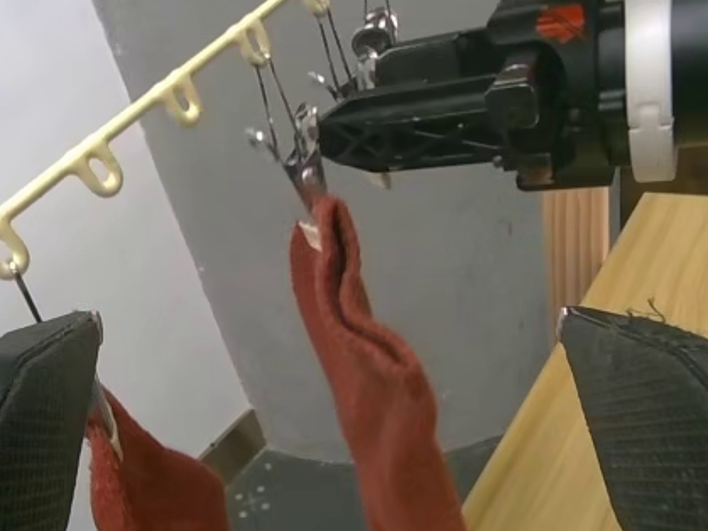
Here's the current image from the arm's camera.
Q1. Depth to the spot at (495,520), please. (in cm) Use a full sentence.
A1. In camera coordinates, the spot at (495,520) has a depth of 35.1 cm.

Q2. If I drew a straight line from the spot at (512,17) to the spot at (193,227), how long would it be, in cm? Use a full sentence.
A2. A straight line from the spot at (512,17) to the spot at (193,227) would be 85.2 cm long.

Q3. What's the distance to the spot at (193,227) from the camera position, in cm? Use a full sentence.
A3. Seen from the camera, the spot at (193,227) lies at a depth of 99.7 cm.

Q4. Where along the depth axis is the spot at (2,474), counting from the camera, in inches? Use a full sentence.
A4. Along the camera's viewing axis, the spot at (2,474) is 2.5 in out.

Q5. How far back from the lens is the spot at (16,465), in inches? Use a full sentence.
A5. The spot at (16,465) is at a depth of 2.6 in.

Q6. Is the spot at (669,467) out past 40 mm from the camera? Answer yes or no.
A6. yes

